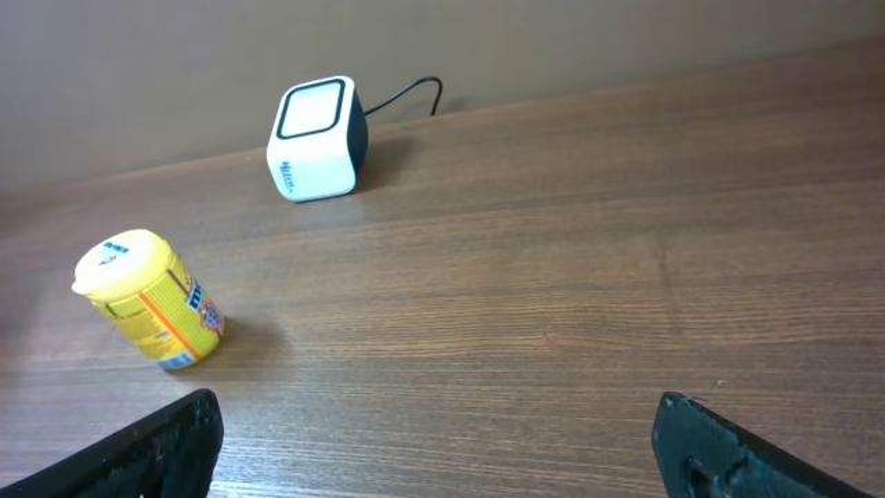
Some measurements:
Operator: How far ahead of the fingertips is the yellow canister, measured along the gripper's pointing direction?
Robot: Close to 169 mm.
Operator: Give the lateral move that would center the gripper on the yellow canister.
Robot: For the yellow canister: 189 mm left.
